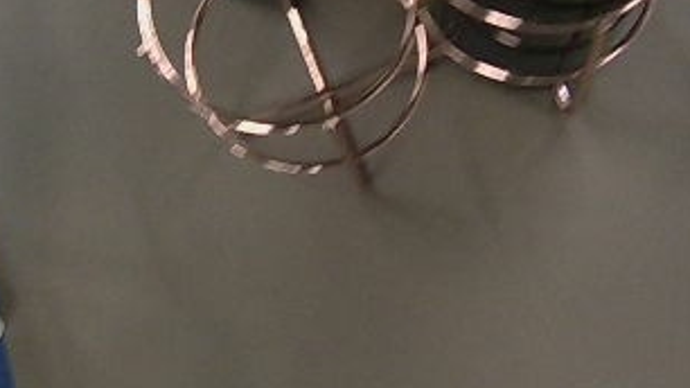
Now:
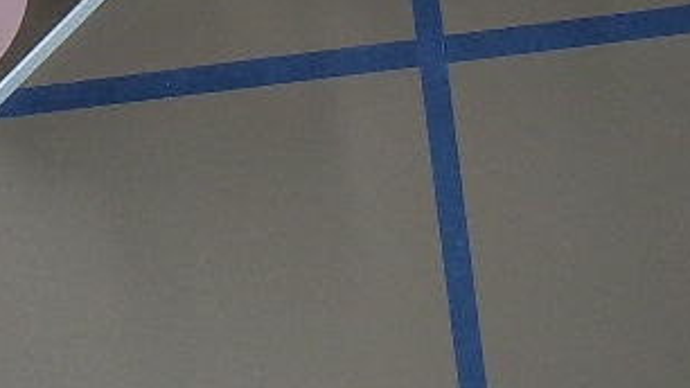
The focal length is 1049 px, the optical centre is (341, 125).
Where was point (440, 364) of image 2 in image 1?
out of view
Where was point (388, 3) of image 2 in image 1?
out of view
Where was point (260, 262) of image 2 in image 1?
out of view
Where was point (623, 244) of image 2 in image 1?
out of view
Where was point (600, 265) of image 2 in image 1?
out of view
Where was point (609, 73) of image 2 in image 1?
out of view
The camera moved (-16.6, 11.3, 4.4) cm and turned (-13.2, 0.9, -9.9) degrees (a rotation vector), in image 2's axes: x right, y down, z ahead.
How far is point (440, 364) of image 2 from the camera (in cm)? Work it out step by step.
Match in image 1: out of view, so can't triangulate
Depth ≈ 36.9 cm
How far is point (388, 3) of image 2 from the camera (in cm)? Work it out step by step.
Match in image 1: out of view, so can't triangulate
Depth ≈ 37.3 cm
